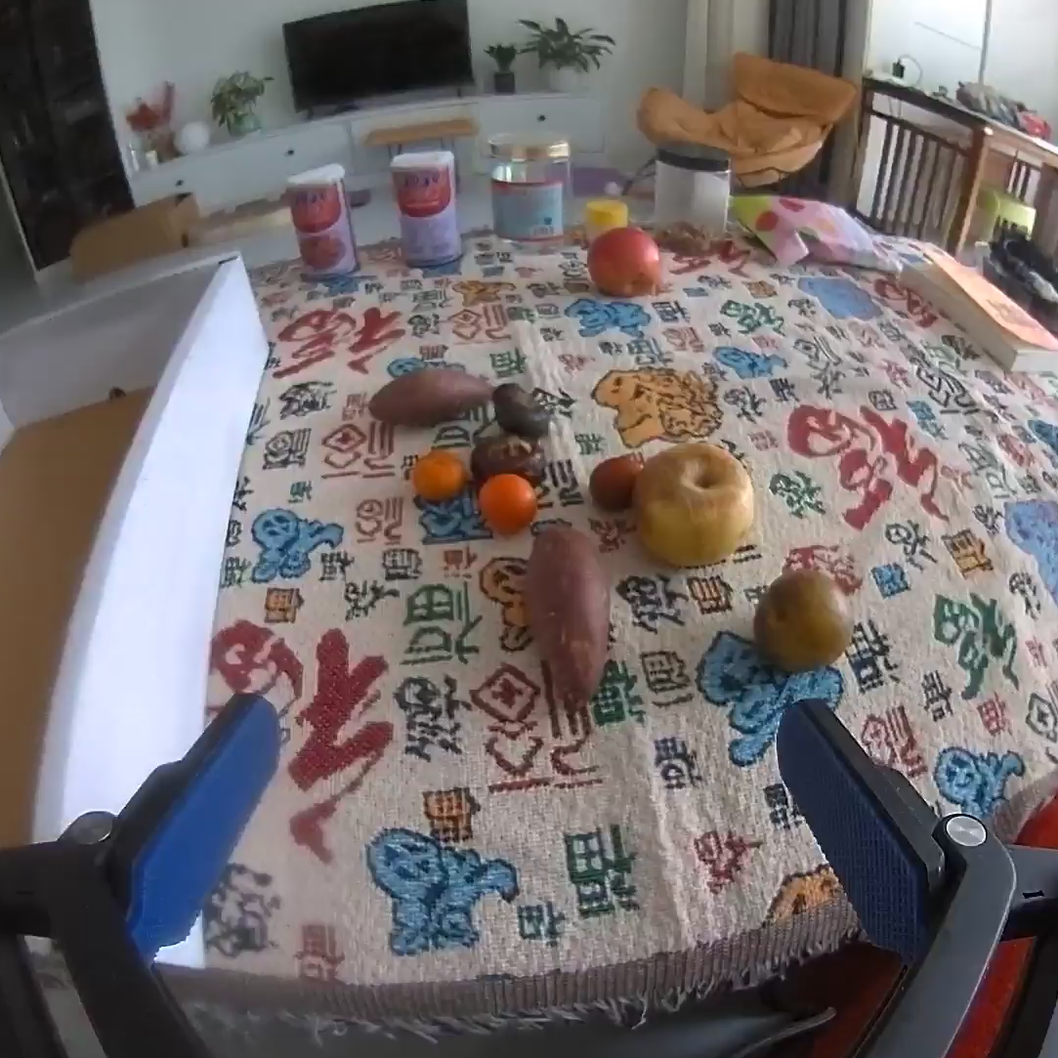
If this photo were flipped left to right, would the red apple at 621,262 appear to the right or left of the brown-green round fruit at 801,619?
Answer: right
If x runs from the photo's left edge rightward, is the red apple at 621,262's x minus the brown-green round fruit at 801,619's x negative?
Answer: yes
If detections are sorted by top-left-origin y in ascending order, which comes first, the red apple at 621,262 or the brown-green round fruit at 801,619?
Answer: the red apple
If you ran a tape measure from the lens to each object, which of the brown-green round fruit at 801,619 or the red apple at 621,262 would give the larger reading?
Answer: the red apple
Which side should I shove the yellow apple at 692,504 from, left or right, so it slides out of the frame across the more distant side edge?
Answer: right
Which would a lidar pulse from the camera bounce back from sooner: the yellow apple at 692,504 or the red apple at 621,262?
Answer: the yellow apple
